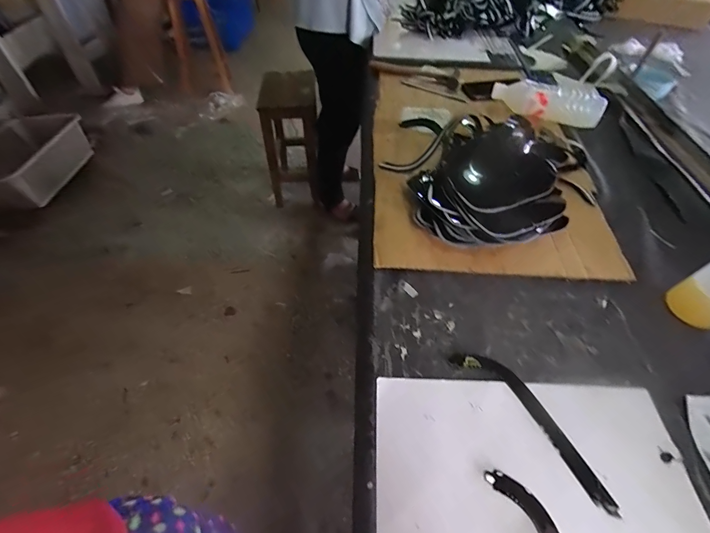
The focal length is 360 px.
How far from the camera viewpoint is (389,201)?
0.614 meters

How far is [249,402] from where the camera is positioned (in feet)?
4.038

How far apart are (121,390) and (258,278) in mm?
642

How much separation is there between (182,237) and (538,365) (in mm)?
1778

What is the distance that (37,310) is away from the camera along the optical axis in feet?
5.026

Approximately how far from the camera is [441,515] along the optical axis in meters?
0.350

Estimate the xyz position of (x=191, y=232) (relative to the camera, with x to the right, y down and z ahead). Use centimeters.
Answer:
(-84.4, -17.6, 185.4)

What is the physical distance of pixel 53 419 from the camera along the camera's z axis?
3.744 feet

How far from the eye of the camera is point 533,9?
3.716 ft

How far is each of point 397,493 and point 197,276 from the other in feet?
4.670

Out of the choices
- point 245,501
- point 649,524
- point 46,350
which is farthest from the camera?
point 46,350

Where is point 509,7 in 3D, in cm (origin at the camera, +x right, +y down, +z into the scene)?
(48.9, -82.1, 113.9)

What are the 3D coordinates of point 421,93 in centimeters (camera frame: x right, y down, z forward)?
(16.8, -43.6, 90.4)

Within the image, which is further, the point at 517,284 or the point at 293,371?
the point at 293,371

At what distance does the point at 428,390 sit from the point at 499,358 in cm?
10.5

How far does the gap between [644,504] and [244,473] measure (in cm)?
106.0

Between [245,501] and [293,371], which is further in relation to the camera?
[293,371]

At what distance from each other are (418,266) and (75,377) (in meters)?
1.326

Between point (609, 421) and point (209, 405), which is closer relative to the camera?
point (609, 421)

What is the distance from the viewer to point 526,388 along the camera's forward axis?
425 millimetres

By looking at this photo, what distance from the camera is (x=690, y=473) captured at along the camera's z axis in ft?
1.222

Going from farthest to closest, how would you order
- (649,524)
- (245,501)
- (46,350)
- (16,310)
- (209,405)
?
(16,310), (46,350), (209,405), (245,501), (649,524)

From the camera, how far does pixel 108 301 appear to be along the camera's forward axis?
1.492 meters
